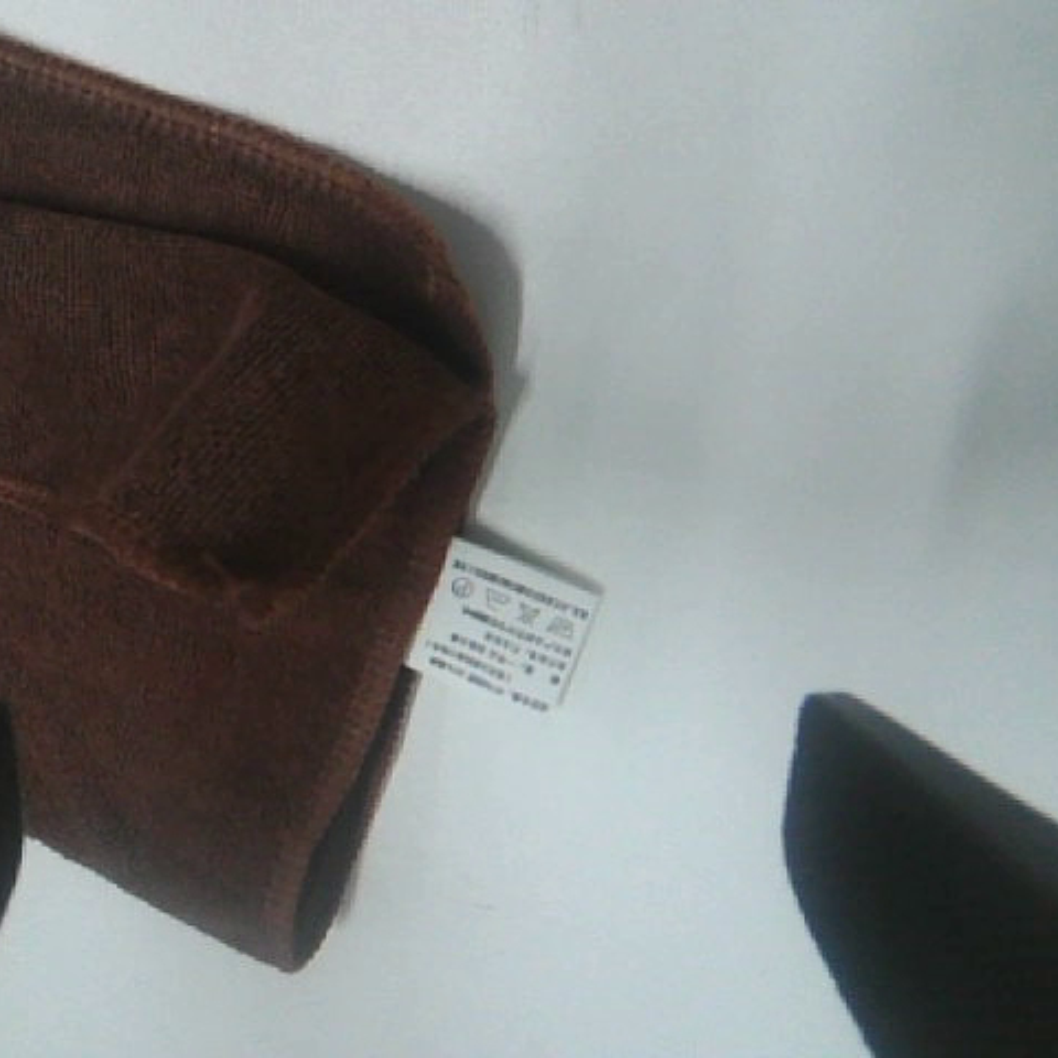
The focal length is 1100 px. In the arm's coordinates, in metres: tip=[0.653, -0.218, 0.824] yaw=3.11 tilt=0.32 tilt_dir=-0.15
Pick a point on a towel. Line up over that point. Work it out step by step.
Towel: at (93, 386)
Where the gripper would land: (534, 531)
Gap right in the picture: about -0.082 m
Gap up in the picture: about 0.020 m
Picture right, in the arm's axes = (cos(yaw), sin(yaw)) = (cos(3.11), sin(3.11)) = (-1.000, 0.032)
Picture up, in the arm's axes = (-sin(yaw), cos(yaw)) = (-0.032, -1.000)
Move = gap right * picture right + gap up * picture up = -0.082 * (-1.000, 0.032) + 0.020 * (-0.032, -1.000) = (0.081, -0.023) m
New position = tip + move = (0.653, -0.218) + (0.081, -0.023) = (0.734, -0.241) m
Distance to move = sqrt(0.081^2 + (-0.023)^2) = 0.084 m
Lined up to begin with (within 0.02 m)? 0.084 >= 0.02, so no
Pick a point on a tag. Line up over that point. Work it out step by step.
Tag: at (503, 627)
Where the gripper would land: (534, 531)
Gap right in the picture: about -0.004 m
Gap up in the picture: about -0.019 m
Picture right, in the arm's axes = (cos(yaw), sin(yaw)) = (cos(3.11), sin(3.11)) = (-1.000, 0.032)
Picture up, in the arm's axes = (-sin(yaw), cos(yaw)) = (-0.032, -1.000)
Move = gap right * picture right + gap up * picture up = -0.004 * (-1.000, 0.032) + (-0.019) * (-0.032, -1.000) = (0.005, 0.019) m
New position = tip + move = (0.653, -0.218) + (0.005, 0.019) = (0.658, -0.199) m
Distance to move = sqrt(0.005^2 + 0.019^2) = 0.01965 m
Lined up to begin with (within 0.02 m)? 0.01965 < 0.02, so yes
